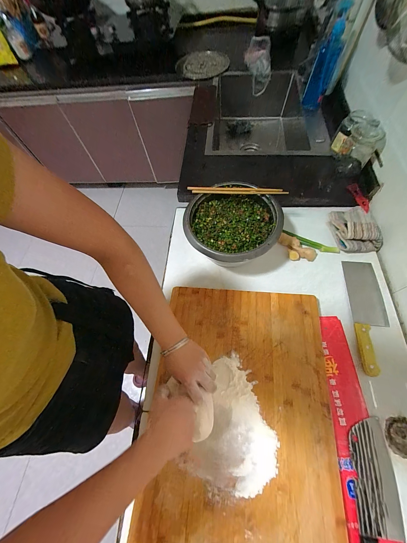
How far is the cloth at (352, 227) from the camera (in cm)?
61.0
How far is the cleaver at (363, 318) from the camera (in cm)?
52.0
